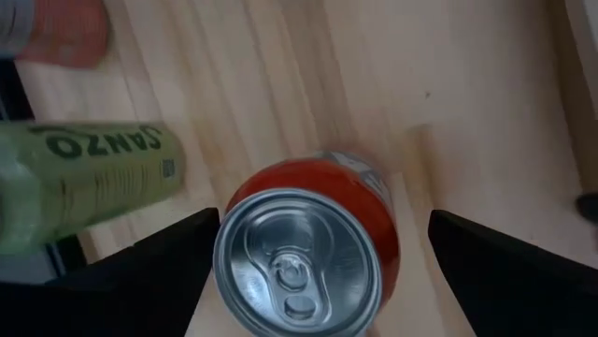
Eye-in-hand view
> Turn the image a quarter turn anticlockwise: which of the red can at x=331, y=173 or the orange can at x=52, y=29 is then nearer the right-hand edge?
The red can
> Seen from the camera, to align the gripper with the orange can at x=52, y=29, should I move the orange can at x=52, y=29 right or left?
Right
> Towing the red can at x=331, y=173 and the orange can at x=52, y=29 away from the lens together, is the orange can at x=52, y=29 the trailing one?
No
> To stop the red can at x=331, y=173 from being pushed sideways into the orange can at x=52, y=29, which side of the red can at x=331, y=173 should a stopper go on, left or right, as the camera sees it?
Left
> A gripper starting at the camera moves straight at a fixed speed. Which of the red can at x=331, y=173 or the orange can at x=52, y=29 takes more time to reach?
The orange can
> For a loop over y counting down from height-1 in top-left-origin pixel coordinates, which is reached first, the red can at x=331, y=173 or the orange can at x=52, y=29?
The red can
